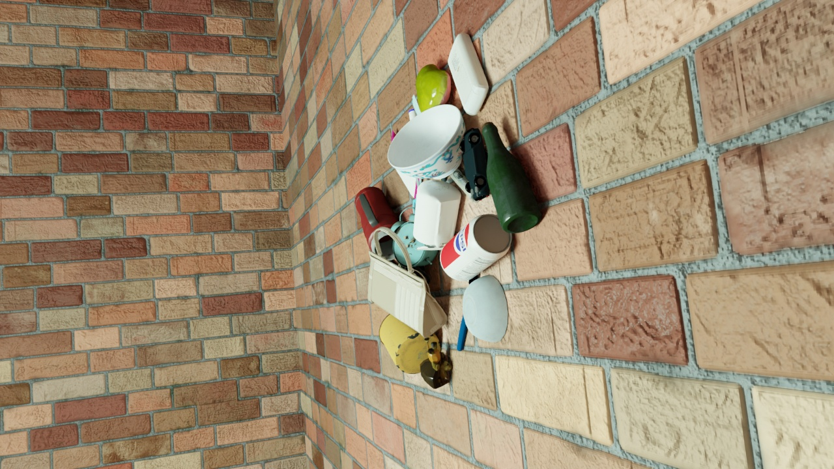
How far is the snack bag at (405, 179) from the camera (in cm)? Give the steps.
Opposite edges: (392, 130), (414, 198)
Actual size: about 15.5 cm
Size in pixels = sqrt((414 - 392)^2 + (198 - 130)^2) = 71 px
Focal length: about 600 px
Depth = focal length * actual size / size in pixels = 600 * 15.5 / 71 = 131.0 cm
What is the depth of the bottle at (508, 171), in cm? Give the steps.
Opposite edges: (485, 124), (526, 230)
Actual size: about 15.9 cm
Size in pixels = sqrt((526 - 485)^2 + (230 - 124)^2) = 114 px
Depth = focal length * actual size / size in pixels = 600 * 15.9 / 114 = 83.7 cm
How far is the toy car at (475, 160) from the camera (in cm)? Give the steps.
Opposite edges: (472, 128), (479, 200)
Actual size: about 11.3 cm
Size in pixels = sqrt((479 - 472)^2 + (200 - 128)^2) = 72 px
Depth = focal length * actual size / size in pixels = 600 * 11.3 / 72 = 94.2 cm
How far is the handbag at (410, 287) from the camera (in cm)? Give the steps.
Opposite edges: (371, 234), (431, 335)
Actual size: about 22.1 cm
Size in pixels = sqrt((431 - 371)^2 + (335 - 234)^2) = 117 px
Depth = focal length * actual size / size in pixels = 600 * 22.1 / 117 = 113.3 cm
